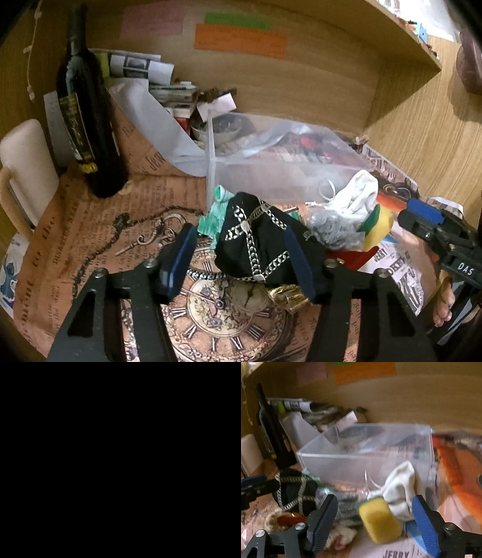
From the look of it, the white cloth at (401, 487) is 0.172 meters from the camera.
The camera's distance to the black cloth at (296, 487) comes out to 0.220 meters.
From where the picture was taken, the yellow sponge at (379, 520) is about 0.137 meters away.
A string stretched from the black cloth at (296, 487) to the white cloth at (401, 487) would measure 0.166 meters.
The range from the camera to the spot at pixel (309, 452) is 0.304 meters.
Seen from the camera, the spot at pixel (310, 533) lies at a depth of 0.069 meters.
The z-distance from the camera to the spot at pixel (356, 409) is 0.422 meters.
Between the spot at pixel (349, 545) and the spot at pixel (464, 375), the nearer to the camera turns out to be the spot at pixel (349, 545).
